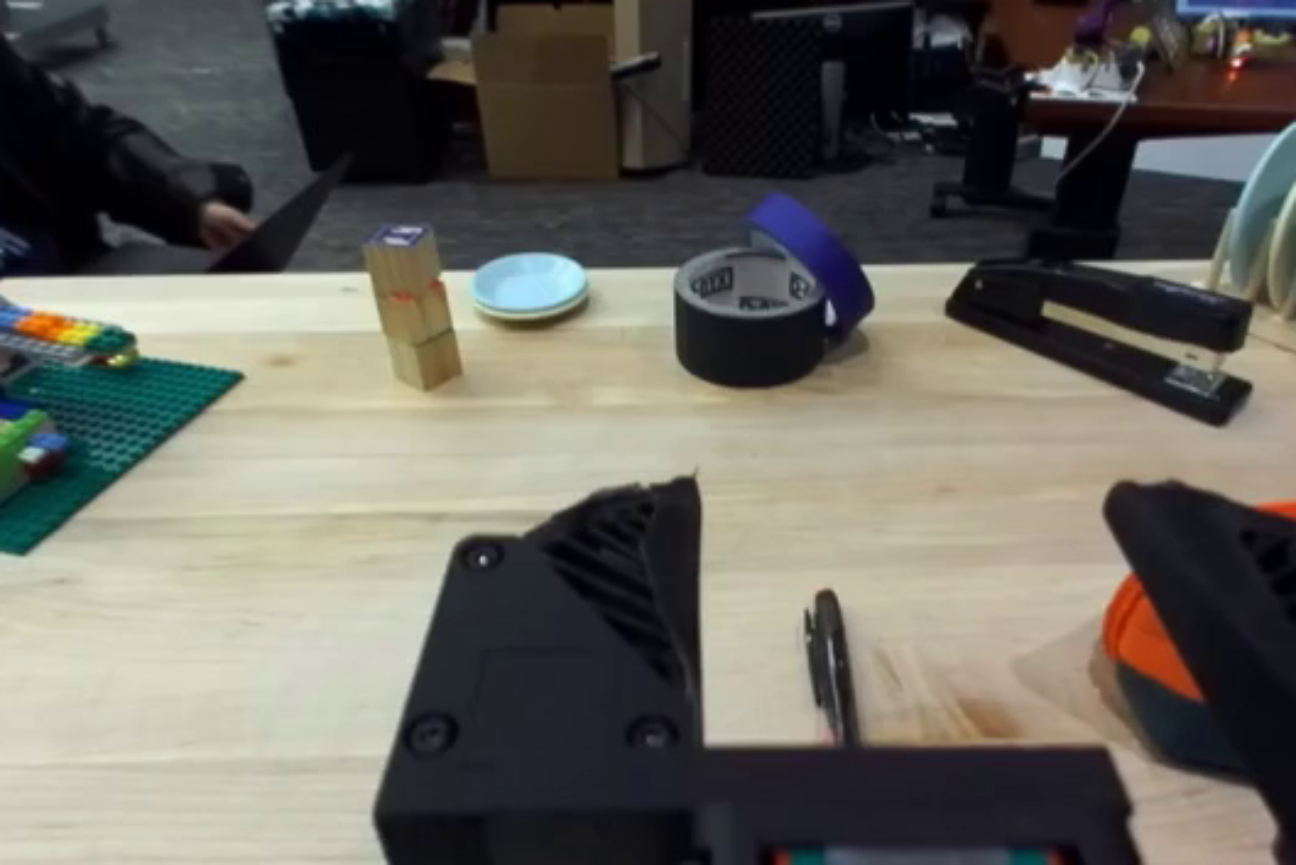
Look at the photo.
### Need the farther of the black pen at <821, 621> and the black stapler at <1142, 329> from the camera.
the black stapler

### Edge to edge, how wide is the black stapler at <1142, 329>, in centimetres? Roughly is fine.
6 centimetres

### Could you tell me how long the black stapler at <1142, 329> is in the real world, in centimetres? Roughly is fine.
15 centimetres

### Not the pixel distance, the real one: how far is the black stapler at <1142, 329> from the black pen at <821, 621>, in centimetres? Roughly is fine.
28 centimetres

